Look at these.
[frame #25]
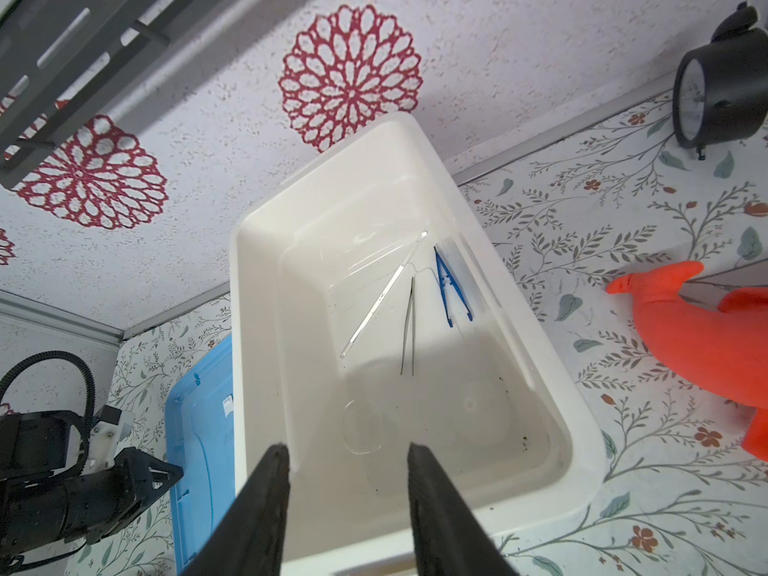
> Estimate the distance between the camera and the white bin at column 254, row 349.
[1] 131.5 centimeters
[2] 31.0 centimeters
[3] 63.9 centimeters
2
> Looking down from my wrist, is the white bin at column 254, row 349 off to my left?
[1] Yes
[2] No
1
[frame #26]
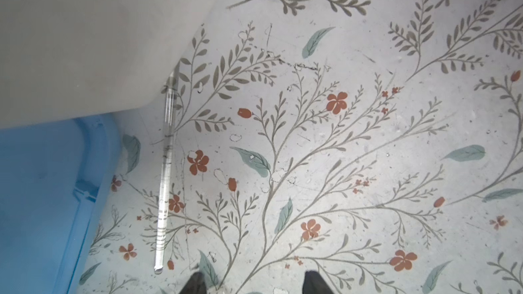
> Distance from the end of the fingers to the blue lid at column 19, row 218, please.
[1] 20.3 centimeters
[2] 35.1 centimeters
1
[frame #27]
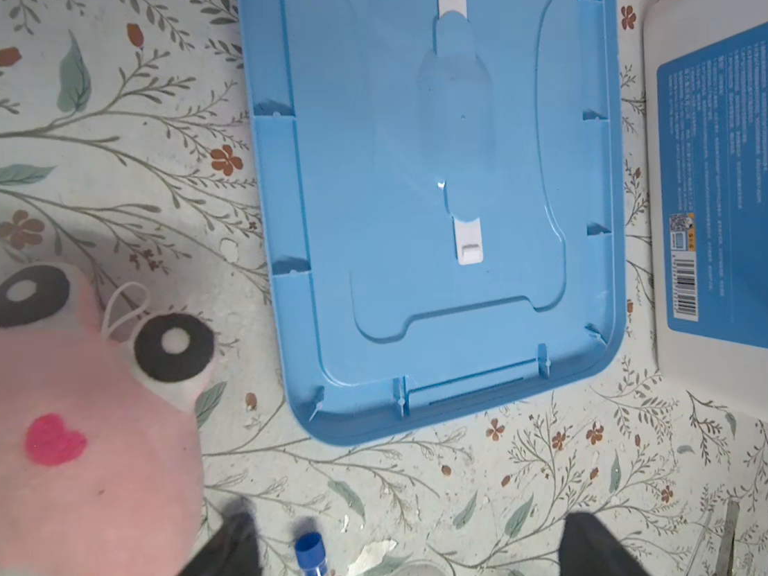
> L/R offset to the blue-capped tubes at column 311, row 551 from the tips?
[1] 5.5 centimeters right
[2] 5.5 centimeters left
2
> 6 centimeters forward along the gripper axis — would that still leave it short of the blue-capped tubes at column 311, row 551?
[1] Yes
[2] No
1
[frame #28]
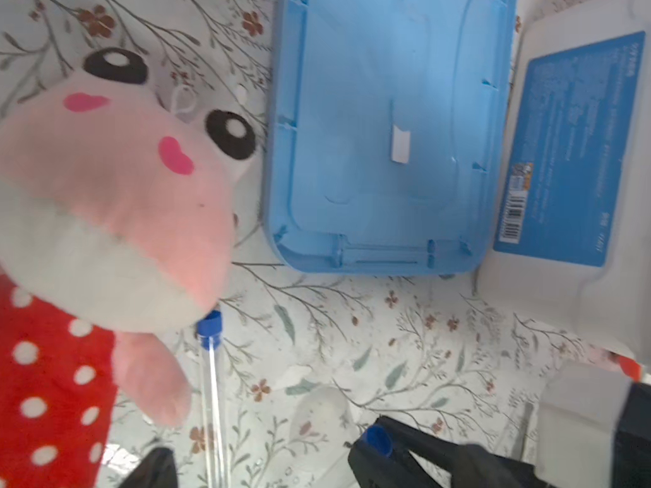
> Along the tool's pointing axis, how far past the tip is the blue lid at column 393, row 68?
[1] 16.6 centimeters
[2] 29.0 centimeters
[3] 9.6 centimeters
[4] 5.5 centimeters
2
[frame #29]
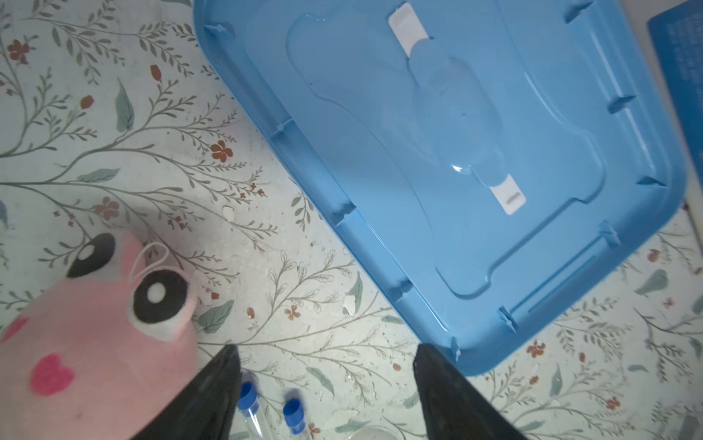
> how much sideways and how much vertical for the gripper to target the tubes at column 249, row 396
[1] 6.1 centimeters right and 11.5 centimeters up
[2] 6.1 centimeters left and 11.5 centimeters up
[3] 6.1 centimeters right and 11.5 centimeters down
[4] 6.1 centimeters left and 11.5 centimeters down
4
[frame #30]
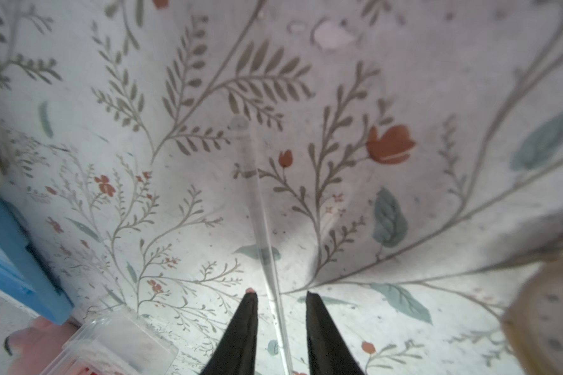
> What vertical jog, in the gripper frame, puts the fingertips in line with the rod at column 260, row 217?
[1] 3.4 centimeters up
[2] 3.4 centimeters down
1
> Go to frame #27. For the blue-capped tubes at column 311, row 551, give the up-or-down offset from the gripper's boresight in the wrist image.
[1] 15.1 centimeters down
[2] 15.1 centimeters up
1
